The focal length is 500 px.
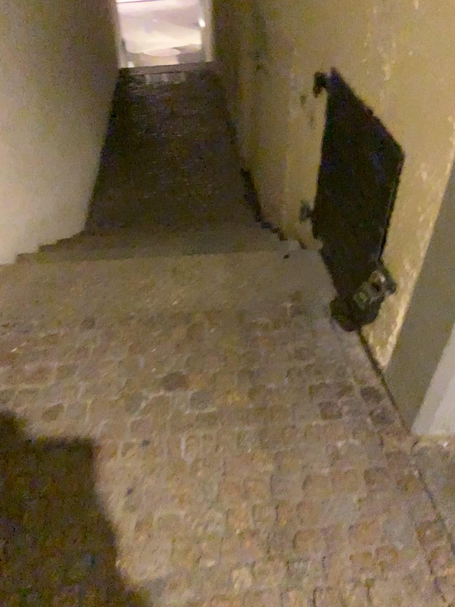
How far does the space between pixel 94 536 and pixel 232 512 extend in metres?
0.33

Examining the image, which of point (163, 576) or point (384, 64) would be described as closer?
point (163, 576)

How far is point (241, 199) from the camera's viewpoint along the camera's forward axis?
159 inches

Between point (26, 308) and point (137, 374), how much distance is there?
0.55 m

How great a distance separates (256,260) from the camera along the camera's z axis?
6.44 feet

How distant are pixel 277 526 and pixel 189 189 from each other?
3.34 m

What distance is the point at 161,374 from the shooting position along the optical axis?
1.54 meters

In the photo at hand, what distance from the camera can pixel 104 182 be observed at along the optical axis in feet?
14.3

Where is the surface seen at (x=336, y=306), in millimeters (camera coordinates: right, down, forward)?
(381, 31, 1729)

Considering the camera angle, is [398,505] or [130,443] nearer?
[398,505]

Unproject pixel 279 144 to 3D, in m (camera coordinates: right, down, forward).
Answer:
(0.31, -0.88, 2.89)

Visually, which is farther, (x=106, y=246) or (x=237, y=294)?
(x=106, y=246)

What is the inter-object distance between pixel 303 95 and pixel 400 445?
1.51 metres

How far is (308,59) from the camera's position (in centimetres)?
206

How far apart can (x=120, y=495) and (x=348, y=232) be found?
3.60 ft

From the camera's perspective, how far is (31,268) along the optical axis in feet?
6.54

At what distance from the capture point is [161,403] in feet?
4.80

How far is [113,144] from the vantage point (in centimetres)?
497

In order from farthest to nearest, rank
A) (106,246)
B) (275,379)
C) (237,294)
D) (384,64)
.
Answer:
(106,246) → (237,294) → (275,379) → (384,64)

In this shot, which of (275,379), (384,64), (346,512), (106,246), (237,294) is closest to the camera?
(346,512)

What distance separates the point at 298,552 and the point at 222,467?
278 millimetres

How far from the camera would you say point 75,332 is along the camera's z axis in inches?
66.7

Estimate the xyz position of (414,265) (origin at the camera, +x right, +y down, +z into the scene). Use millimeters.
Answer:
(443, -74, 1174)
